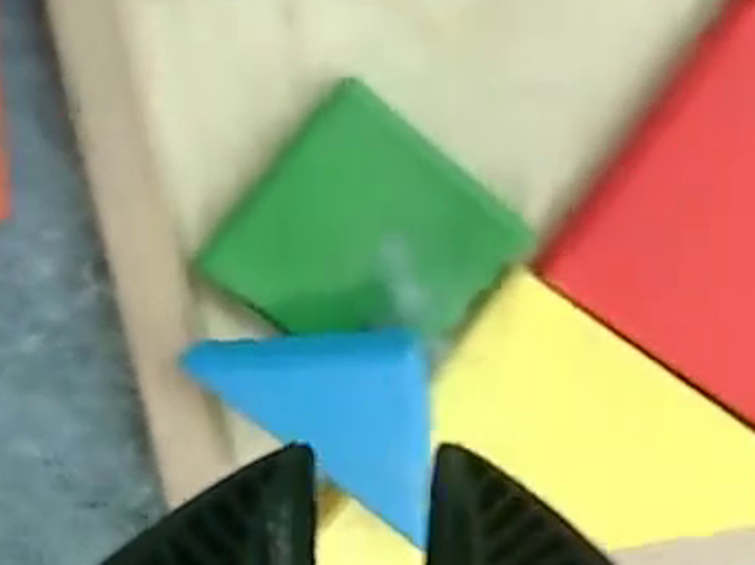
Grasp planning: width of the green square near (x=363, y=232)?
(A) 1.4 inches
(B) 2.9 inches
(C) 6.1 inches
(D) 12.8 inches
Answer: A
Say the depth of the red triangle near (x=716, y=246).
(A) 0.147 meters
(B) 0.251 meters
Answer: A
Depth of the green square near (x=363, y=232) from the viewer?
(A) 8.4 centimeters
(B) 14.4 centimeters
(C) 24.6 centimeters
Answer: B
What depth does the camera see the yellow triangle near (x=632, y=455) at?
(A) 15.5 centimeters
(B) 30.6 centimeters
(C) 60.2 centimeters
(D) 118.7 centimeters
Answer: A
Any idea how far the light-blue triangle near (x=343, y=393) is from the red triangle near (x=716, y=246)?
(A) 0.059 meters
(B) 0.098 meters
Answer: A
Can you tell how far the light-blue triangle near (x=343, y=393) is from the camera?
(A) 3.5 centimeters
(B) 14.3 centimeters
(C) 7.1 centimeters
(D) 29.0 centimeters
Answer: B
